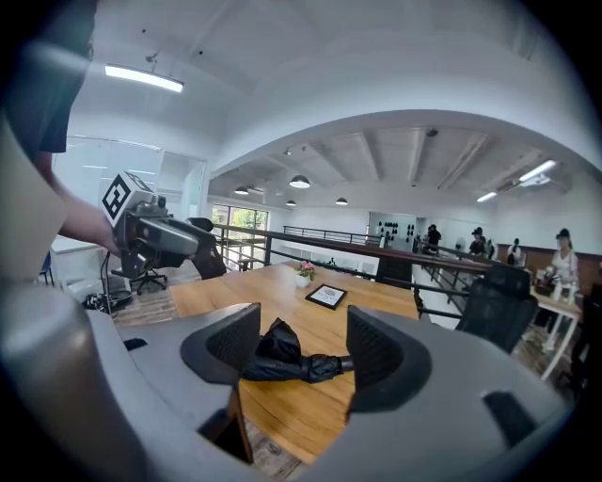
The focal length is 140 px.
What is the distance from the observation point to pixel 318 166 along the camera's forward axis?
471.4 cm

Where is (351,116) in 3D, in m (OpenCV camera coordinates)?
(0.440, -1.117, 1.014)

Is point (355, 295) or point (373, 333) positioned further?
point (355, 295)

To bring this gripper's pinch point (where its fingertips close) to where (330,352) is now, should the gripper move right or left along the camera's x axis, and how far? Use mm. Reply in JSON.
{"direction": "right", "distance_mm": 86}

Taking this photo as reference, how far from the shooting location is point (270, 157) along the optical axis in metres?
4.109

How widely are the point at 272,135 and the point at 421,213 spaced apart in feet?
18.760

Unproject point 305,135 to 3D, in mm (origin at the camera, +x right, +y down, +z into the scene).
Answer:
(26, -1174, 1392)

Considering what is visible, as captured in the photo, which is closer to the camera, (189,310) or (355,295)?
(189,310)

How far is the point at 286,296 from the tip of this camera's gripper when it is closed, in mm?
591

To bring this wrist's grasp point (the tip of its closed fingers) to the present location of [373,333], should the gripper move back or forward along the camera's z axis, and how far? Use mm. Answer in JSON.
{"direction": "back", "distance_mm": 45}

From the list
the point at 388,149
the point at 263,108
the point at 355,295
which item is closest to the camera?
the point at 355,295

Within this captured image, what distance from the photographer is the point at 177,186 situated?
110.01 inches

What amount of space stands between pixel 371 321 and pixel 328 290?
717 mm

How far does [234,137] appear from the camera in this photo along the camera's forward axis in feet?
7.266

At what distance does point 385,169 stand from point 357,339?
19.044 ft

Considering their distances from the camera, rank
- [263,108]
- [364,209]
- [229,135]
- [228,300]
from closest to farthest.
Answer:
[228,300]
[263,108]
[229,135]
[364,209]

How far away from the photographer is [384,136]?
2.893m

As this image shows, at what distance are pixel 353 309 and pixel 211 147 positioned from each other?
376.6cm

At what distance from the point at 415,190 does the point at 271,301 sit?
6301 mm

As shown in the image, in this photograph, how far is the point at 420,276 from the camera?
335.5 cm

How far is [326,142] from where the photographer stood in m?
3.523

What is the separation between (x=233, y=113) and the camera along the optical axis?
2.361 metres

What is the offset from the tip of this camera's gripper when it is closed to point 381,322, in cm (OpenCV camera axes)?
(4.8, -0.9, -4.4)

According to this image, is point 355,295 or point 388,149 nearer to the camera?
point 355,295

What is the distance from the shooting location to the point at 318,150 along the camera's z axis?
3.726 metres

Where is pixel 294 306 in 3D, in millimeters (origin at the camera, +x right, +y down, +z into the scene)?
(-34, 287, 569)

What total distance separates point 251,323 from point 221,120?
13.402 feet
